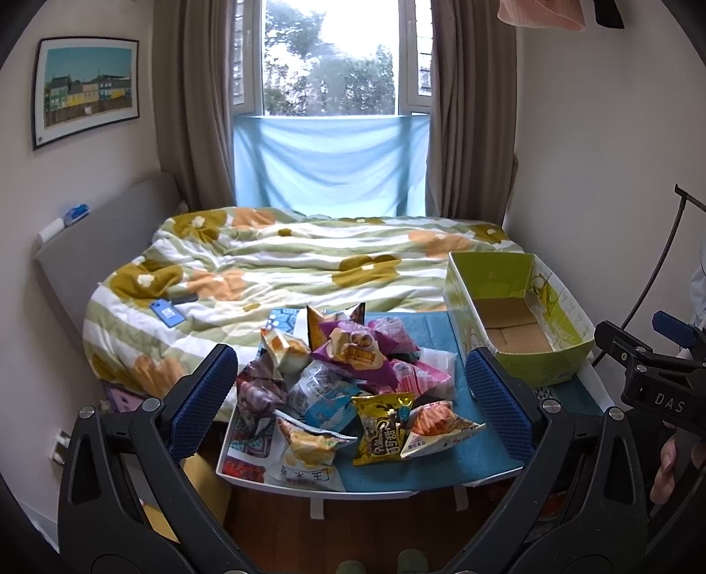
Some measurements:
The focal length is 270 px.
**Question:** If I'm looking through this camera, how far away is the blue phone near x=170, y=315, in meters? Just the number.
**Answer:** 0.856

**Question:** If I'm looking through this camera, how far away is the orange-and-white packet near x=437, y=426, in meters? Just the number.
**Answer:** 0.322

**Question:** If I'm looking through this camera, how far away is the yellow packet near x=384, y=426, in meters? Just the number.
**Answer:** 0.341

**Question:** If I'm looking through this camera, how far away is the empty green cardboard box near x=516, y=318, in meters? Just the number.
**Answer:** 0.598

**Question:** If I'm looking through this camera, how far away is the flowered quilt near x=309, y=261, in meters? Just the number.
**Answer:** 1.191

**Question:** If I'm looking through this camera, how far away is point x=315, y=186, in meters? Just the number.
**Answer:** 1.639

